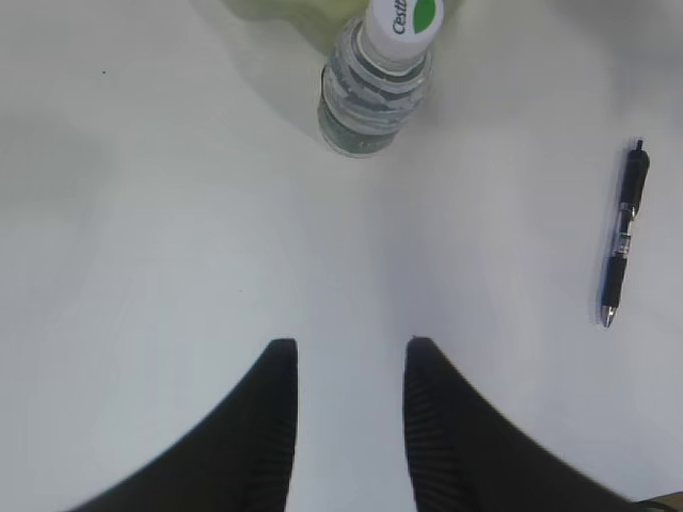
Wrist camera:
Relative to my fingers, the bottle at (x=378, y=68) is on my right.
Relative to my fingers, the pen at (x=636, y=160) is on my right.
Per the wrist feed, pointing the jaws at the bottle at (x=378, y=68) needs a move up.
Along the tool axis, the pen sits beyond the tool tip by 307 mm.
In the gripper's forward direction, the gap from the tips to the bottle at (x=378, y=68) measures 166 mm.
